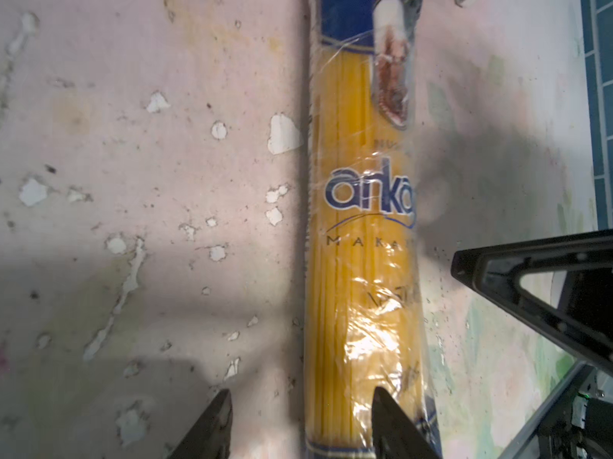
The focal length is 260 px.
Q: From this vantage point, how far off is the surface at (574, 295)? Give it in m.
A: 0.133 meters.
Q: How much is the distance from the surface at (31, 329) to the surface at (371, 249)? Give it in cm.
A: 11.7 centimeters.
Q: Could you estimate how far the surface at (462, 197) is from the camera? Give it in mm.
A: 215 millimeters.
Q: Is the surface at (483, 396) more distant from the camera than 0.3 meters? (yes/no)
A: No.
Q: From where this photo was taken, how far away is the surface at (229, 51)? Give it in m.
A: 0.115 meters.
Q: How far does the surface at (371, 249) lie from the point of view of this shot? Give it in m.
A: 0.108 meters.
